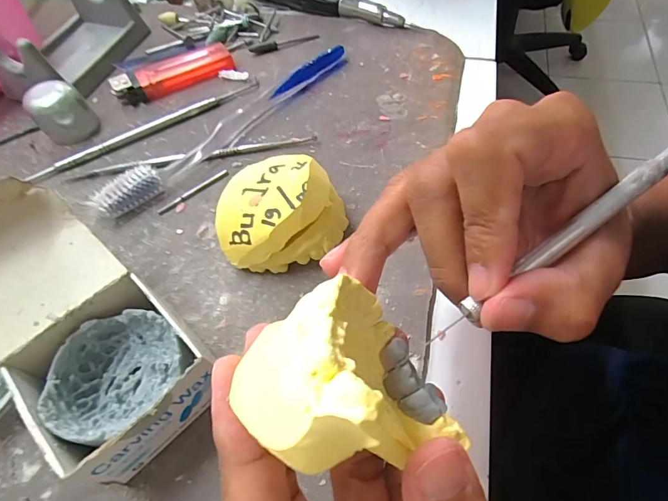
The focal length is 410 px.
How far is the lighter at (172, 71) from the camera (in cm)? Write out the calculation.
Endpoints: (113, 94), (231, 54)
Actual size: about 8.6 cm
Apparent size = sqrt((231 - 113)^2 + (94 - 54)^2) = 125 px
Distance = focal length * actual size / apparent size = 410 * 8.6 / 125 = 28.2 cm
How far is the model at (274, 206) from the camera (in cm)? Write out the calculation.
Endpoints: (215, 218), (348, 219)
Actual size: about 6.8 cm
Apparent size = sqrt((348 - 215)^2 + (219 - 218)^2) = 133 px
Distance = focal length * actual size / apparent size = 410 * 6.8 / 133 = 21.0 cm
